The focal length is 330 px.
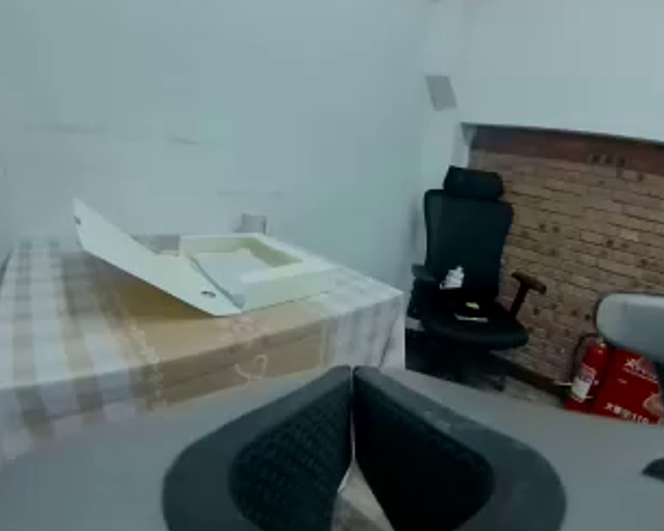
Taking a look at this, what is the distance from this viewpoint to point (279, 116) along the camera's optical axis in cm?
106.3

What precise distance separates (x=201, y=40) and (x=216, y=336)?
0.840 m

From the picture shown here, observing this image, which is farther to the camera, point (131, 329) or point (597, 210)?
point (597, 210)

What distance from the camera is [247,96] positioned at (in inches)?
37.52

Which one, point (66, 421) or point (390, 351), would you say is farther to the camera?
point (390, 351)

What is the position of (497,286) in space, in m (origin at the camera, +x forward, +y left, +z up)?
(1.738, -0.926, -0.136)

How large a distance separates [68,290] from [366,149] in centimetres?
126.3

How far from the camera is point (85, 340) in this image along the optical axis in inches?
15.86

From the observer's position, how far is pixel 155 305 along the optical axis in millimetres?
541

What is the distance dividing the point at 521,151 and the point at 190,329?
6.179ft

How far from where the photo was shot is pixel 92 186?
0.741 meters

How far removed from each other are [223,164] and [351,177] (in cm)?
62.1

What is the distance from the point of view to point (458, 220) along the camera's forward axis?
1708mm

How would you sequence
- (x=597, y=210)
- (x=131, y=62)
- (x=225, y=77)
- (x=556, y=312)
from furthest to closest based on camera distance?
(x=556, y=312)
(x=597, y=210)
(x=225, y=77)
(x=131, y=62)

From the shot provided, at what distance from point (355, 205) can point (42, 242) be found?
1.196 m

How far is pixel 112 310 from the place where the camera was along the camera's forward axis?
490 mm

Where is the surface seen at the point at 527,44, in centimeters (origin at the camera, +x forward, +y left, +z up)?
(130.6, -103.3, 112.6)

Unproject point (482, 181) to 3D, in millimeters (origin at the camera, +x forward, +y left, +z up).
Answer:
(1669, -835, 449)

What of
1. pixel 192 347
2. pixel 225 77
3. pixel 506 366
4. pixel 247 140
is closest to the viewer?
pixel 192 347

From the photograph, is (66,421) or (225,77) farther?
(225,77)

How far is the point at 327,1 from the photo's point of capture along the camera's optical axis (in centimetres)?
101.2

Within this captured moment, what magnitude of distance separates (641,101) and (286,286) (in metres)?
1.707

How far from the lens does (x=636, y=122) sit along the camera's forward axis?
1054 millimetres
